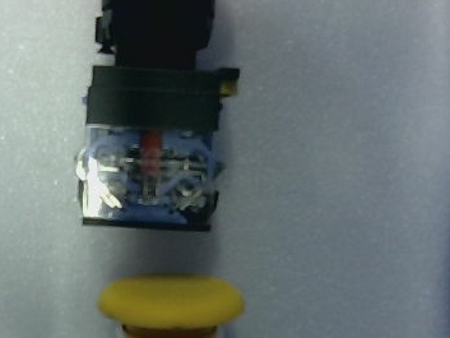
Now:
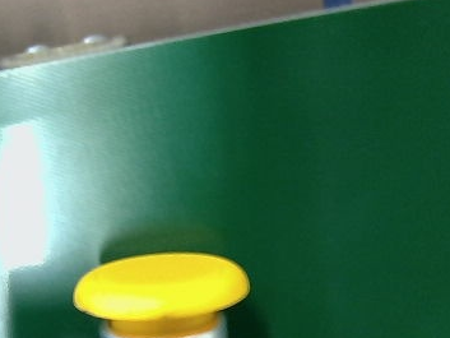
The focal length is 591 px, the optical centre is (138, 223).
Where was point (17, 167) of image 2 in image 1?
out of view
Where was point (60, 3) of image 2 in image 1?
out of view
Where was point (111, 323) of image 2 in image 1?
moved
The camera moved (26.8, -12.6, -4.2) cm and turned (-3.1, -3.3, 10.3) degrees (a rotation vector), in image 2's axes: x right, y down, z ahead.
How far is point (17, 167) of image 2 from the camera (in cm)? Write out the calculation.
Match in image 1: out of view, so can't triangulate
Depth by eye ~ 15.3 cm
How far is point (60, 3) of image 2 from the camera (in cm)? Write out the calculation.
Match in image 1: out of view, so can't triangulate
Depth by eye ~ 21.0 cm
